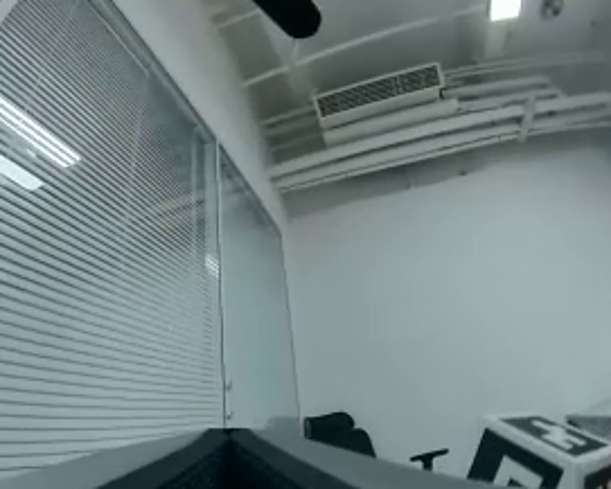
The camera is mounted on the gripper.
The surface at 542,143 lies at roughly 8.7 feet from the camera.
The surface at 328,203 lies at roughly 9.5 feet from the camera.
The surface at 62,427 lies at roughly 1.6 feet from the camera.
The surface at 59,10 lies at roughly 2.3 feet from the camera.
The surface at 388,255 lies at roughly 8.5 feet from the camera.
